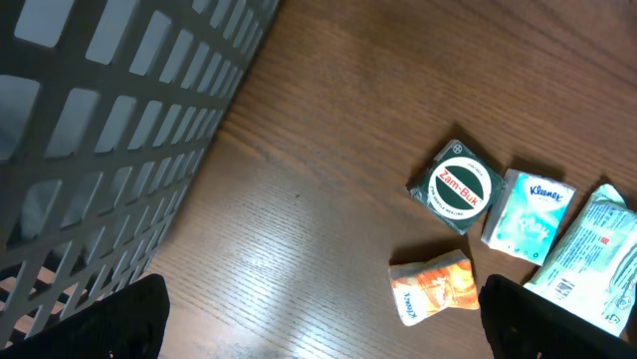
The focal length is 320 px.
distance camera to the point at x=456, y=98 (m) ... 0.306
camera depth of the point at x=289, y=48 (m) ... 0.310
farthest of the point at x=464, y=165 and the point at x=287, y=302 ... point at x=287, y=302
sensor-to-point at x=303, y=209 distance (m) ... 0.326
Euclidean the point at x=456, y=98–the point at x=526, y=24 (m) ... 0.090
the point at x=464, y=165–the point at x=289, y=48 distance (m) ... 0.195
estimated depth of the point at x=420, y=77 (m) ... 0.306
